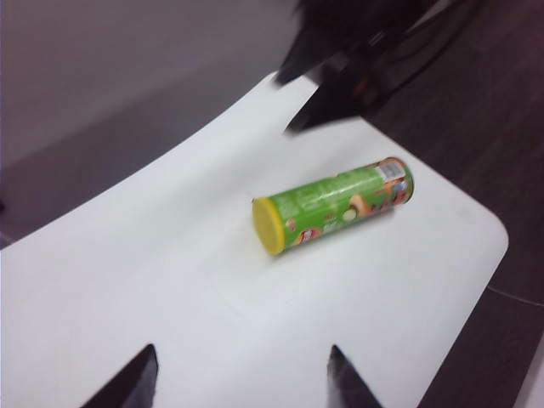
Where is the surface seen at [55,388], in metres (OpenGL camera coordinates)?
(-0.211, -0.174, -0.365)

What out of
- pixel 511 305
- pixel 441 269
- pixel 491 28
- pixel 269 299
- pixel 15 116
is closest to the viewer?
pixel 269 299

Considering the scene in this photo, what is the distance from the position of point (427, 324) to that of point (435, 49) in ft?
6.101

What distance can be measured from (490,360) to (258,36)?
115.6 cm

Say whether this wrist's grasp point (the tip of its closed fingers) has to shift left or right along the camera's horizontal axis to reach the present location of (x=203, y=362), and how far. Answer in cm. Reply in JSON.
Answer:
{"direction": "left", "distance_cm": 6.8}

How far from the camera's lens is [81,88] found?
76.9 cm

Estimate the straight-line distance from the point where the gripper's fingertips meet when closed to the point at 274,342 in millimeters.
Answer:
344

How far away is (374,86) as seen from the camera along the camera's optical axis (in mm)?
320

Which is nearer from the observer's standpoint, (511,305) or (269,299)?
(269,299)

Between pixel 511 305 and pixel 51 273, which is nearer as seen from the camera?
pixel 51 273

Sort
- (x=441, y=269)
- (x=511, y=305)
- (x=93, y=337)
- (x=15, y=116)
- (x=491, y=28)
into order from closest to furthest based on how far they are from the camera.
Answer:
(x=93, y=337) → (x=441, y=269) → (x=15, y=116) → (x=511, y=305) → (x=491, y=28)

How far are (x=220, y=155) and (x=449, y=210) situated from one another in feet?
1.116

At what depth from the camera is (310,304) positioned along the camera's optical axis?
45.0 centimetres

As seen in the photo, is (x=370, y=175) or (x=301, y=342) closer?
(x=301, y=342)

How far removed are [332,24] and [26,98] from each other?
2.068 ft

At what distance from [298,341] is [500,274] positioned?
113.4 centimetres

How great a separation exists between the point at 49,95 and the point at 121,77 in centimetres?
15.2

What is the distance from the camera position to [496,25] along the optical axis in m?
2.194

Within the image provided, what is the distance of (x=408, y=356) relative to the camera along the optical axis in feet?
1.423

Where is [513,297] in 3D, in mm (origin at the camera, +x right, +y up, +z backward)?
(766, -301, -1268)

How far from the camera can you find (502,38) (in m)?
2.126

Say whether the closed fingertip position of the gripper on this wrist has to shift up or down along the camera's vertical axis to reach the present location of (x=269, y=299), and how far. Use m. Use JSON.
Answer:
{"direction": "down", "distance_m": 0.071}

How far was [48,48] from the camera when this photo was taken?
669 millimetres

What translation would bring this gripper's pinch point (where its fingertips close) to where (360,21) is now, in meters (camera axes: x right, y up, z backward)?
(0.074, 0.183, -0.212)

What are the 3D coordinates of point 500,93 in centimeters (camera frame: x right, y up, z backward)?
(104.6, 52.7, -183.7)

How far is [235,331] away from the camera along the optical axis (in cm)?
41.9

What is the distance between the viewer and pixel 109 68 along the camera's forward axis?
2.584 feet
